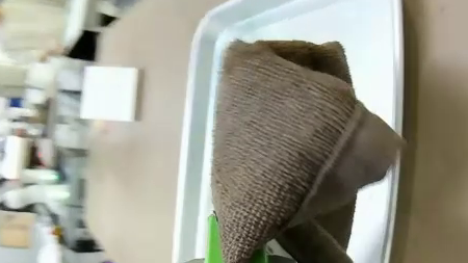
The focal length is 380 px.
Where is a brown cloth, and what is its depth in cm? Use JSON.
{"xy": [299, 145], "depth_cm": 10.4}
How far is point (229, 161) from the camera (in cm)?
11.4
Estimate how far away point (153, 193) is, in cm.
62.4
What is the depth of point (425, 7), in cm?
22.7
